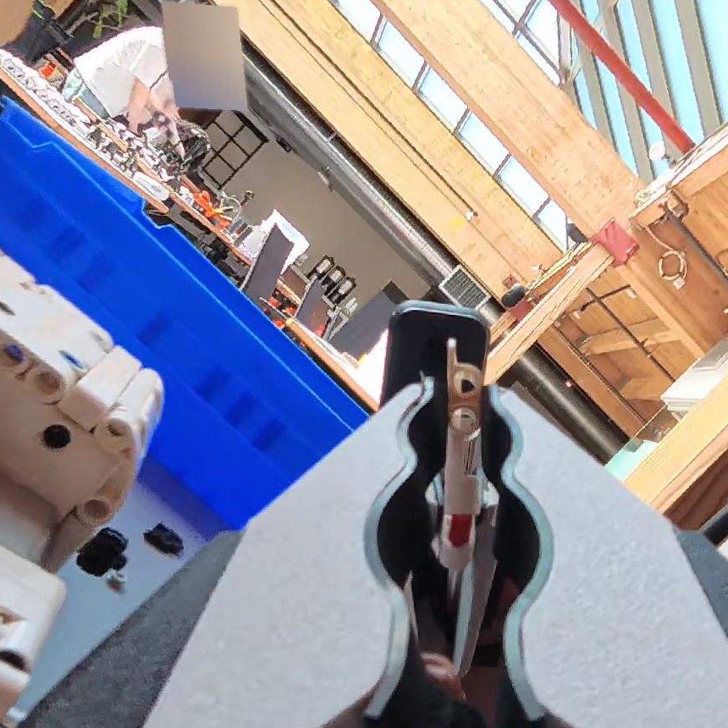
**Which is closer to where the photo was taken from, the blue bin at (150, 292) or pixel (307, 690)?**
pixel (307, 690)

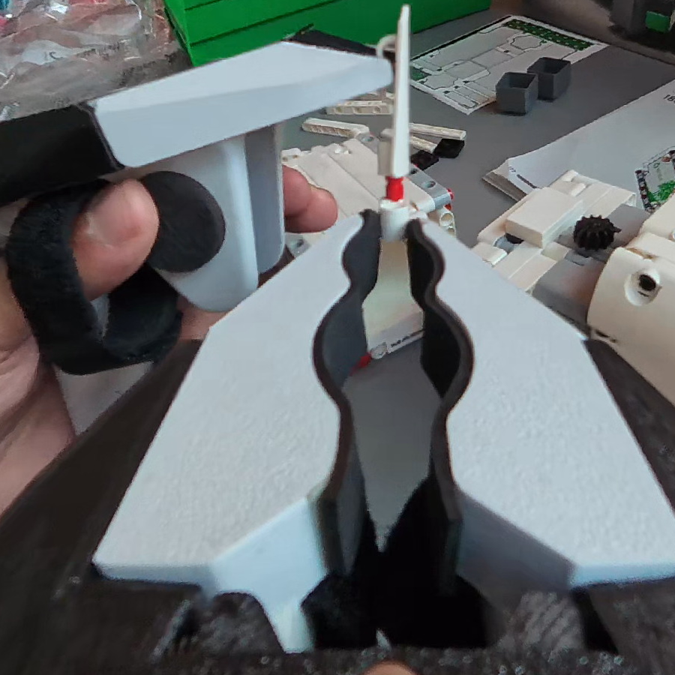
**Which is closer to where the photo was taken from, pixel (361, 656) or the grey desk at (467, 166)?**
pixel (361, 656)

